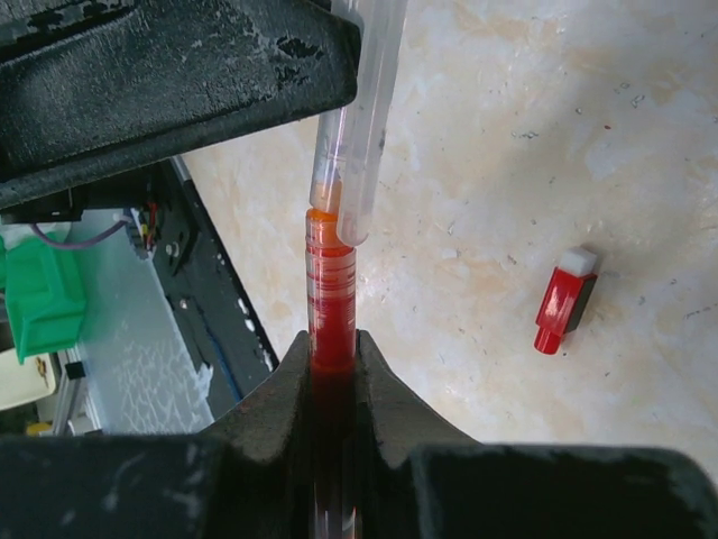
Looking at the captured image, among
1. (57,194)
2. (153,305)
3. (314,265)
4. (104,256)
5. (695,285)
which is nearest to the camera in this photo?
(314,265)

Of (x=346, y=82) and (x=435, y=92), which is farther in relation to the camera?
(x=435, y=92)

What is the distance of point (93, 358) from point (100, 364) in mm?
34

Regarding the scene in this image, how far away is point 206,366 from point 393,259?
24.3cm

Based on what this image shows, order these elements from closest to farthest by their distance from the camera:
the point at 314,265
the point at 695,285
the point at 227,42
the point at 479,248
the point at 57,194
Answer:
the point at 227,42 → the point at 314,265 → the point at 695,285 → the point at 479,248 → the point at 57,194

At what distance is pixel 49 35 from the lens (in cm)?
7.3

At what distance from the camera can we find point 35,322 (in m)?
0.669

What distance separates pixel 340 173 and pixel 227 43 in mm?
27

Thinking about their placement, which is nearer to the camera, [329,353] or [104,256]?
[329,353]

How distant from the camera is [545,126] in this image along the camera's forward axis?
0.184 meters

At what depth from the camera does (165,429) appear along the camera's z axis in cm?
52.0

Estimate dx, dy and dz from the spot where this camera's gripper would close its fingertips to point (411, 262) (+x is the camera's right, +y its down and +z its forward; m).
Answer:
(0.032, -0.025, 0.093)

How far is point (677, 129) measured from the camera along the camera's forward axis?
15.3 centimetres

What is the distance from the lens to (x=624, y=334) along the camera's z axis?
172 millimetres

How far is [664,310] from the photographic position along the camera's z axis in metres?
0.162

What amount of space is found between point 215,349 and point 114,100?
0.351 meters

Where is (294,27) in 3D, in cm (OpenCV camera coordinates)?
(-0.9, -3.5, 7.0)

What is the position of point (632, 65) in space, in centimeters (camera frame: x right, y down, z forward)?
(9.0, -6.7, 16.0)

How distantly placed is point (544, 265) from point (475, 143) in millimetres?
59

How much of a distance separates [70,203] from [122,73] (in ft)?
1.222

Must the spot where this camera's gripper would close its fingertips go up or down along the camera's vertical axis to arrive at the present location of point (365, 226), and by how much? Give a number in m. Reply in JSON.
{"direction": "up", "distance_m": 0.030}

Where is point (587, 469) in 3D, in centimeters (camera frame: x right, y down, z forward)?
(1.6, 1.4, 3.4)

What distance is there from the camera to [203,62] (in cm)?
7.3

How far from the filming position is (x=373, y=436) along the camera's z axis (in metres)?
0.073

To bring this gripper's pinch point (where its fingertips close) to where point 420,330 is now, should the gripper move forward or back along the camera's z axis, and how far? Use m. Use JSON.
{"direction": "forward", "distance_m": 0.094}

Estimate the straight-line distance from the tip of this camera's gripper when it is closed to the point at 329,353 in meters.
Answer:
0.048

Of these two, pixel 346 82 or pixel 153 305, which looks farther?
pixel 153 305
